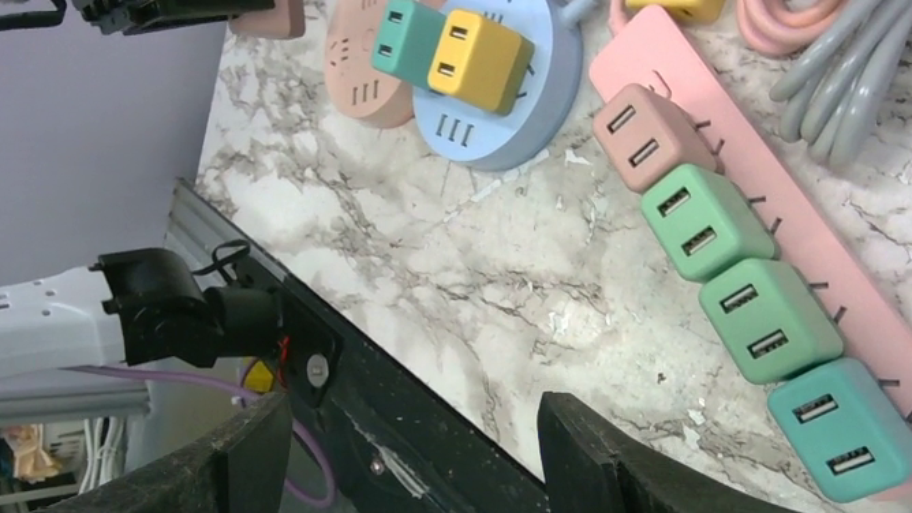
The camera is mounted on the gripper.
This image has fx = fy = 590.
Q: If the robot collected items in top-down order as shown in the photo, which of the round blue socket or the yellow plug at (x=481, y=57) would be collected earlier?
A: the yellow plug
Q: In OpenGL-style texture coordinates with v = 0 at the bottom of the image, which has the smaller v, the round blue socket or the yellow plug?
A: the round blue socket
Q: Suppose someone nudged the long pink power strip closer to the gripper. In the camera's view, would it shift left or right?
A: left
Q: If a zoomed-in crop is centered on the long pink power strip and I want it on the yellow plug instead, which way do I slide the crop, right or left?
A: left
